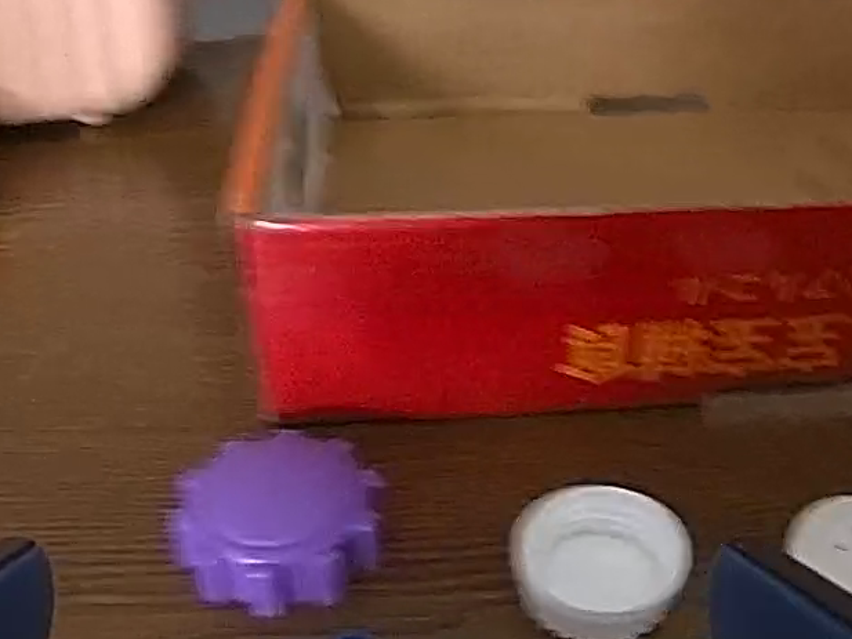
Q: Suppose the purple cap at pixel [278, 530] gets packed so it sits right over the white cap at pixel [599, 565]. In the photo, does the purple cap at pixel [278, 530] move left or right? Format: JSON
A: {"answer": "right"}
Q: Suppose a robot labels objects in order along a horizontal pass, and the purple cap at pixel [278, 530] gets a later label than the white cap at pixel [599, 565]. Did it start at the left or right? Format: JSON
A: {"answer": "right"}
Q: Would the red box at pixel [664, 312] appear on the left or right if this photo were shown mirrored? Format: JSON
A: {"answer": "left"}
